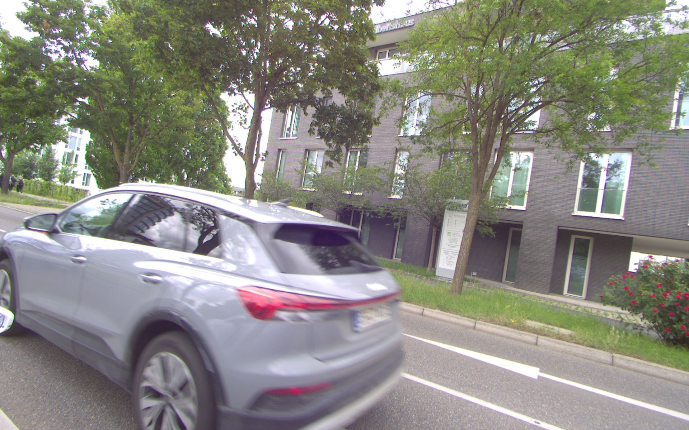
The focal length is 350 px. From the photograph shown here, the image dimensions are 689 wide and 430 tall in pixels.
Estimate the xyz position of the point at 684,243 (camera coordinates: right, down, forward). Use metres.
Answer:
(13.45, 0.72, 14.07)

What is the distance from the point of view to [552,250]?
15166 mm

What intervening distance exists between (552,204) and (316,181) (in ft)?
35.5

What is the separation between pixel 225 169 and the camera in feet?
127

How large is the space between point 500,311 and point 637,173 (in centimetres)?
1117

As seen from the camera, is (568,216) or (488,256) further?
(488,256)

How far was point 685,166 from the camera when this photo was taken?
42.7ft

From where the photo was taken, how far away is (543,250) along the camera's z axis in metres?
15.4

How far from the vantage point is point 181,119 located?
56.3 ft

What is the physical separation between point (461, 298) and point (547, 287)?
954cm

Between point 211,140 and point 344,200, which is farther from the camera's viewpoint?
point 211,140

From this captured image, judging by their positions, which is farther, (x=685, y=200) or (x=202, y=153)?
(x=202, y=153)

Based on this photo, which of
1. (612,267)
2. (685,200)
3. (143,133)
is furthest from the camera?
(143,133)

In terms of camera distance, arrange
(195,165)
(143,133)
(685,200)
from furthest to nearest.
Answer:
(195,165) > (143,133) > (685,200)

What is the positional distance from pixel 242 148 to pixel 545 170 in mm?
12834

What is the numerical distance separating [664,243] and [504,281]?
6.60m

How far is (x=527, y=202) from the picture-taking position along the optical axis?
16.1 metres

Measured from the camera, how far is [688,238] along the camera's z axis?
502 inches

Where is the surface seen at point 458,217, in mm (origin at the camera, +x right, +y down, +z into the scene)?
(4310, -271, 13532)

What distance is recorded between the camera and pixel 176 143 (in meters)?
19.1

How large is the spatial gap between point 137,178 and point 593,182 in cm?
3399

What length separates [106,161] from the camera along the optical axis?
2937cm

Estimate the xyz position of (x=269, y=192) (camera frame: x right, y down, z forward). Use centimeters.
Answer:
(-453, -185, 2089)
